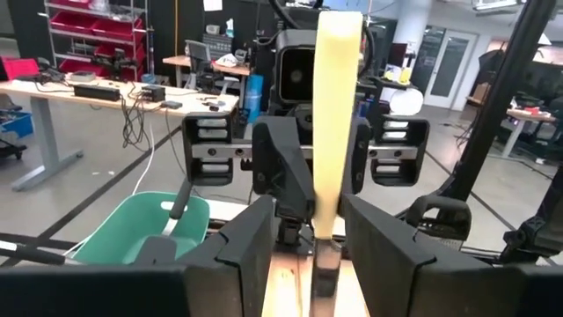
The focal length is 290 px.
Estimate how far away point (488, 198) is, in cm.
310.3
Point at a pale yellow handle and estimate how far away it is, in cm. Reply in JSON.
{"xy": [339, 32], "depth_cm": 11.6}
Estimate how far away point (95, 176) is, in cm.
246.0
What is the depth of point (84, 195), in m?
2.197
